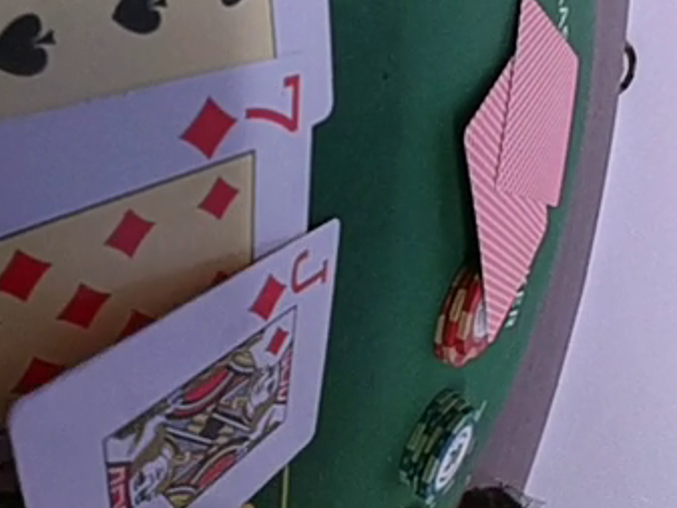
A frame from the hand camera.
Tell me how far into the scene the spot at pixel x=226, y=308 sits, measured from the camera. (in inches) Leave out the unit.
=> 4.9
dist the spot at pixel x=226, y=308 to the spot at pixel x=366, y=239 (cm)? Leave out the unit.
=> 4.9
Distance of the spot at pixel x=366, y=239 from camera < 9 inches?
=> yes
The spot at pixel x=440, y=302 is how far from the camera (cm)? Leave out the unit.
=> 21.8
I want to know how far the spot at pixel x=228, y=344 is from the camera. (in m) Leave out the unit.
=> 0.128
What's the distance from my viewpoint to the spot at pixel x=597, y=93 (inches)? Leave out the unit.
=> 13.0
